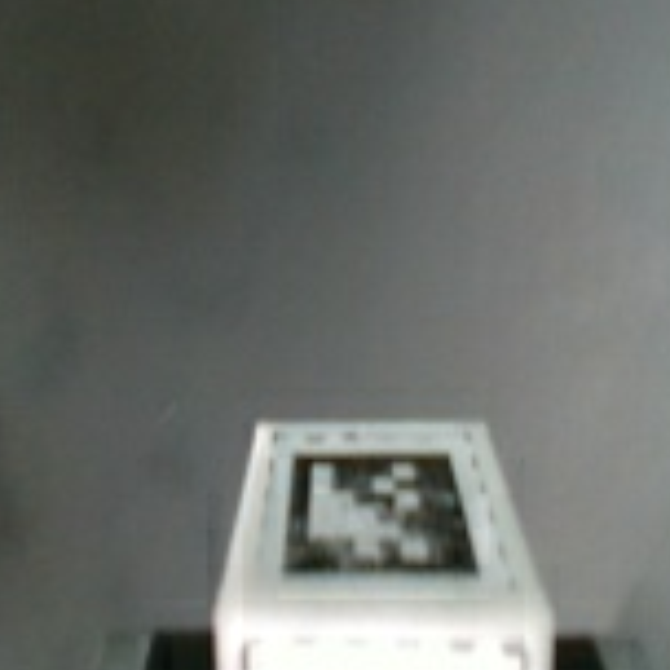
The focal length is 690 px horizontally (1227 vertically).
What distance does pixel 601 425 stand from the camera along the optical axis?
0.570 ft

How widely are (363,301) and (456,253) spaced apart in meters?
0.023

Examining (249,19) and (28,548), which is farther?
(28,548)

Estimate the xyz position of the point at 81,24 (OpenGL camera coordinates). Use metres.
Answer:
(-0.058, 0.040, -0.158)

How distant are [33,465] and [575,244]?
0.138 metres

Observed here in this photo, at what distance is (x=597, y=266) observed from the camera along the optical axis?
0.546 ft

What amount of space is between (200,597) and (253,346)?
4.2 centimetres

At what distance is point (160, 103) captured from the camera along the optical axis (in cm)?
16.1

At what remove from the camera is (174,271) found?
0.168 metres

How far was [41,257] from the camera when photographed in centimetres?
16.8

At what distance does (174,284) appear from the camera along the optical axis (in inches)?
6.65

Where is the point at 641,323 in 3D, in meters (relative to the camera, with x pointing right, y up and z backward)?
(0.073, 0.002, -0.169)

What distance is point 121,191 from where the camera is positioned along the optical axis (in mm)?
165

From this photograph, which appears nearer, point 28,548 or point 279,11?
point 279,11

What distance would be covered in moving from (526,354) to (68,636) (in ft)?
0.416

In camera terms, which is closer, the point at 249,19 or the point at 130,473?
the point at 249,19

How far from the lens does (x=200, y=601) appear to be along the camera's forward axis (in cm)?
18.4

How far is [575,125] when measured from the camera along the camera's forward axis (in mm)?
160

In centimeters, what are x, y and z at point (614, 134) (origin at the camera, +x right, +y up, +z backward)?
(6.4, 2.6, -16.0)

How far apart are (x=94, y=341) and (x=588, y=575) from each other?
0.129m

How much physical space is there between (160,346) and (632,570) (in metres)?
0.124
